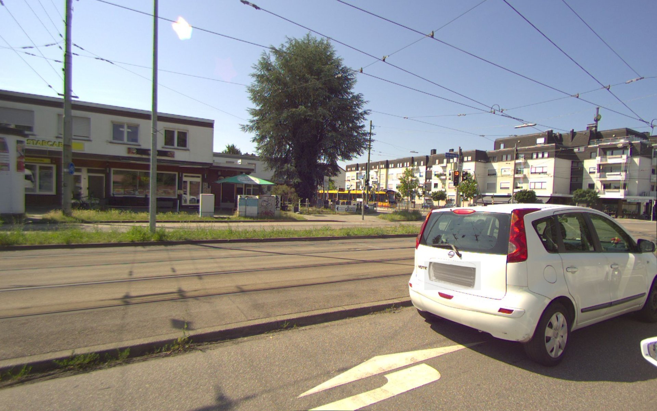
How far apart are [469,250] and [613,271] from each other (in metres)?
1.92

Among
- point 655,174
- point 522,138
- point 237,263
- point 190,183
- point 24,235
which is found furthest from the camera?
point 522,138

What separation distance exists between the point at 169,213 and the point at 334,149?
19254 millimetres

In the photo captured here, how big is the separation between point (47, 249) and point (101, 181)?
68.1 feet

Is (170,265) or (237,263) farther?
(237,263)

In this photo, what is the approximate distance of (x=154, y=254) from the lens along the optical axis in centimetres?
795

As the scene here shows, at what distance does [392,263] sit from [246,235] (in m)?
5.17

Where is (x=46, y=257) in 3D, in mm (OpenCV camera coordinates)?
(-6075, 1015, 7181)

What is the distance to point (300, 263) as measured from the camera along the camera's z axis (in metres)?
7.62

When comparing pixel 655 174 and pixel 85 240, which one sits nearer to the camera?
pixel 85 240

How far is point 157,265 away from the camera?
671 centimetres

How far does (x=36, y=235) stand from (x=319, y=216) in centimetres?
1702

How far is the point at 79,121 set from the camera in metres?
22.4

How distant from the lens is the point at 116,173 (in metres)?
29.4

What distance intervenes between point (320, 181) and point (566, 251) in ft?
124

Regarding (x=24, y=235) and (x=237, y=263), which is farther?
(x=24, y=235)

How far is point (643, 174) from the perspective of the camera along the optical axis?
58269mm

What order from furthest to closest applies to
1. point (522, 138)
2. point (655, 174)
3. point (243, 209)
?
point (522, 138)
point (655, 174)
point (243, 209)

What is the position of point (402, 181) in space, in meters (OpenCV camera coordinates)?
(16.57, -5.95, 78.15)

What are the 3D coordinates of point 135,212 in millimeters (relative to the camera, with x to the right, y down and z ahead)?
(-11013, 264, 18958)

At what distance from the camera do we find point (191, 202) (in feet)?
93.0

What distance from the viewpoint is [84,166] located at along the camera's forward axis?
24896 mm

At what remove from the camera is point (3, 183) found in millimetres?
15500
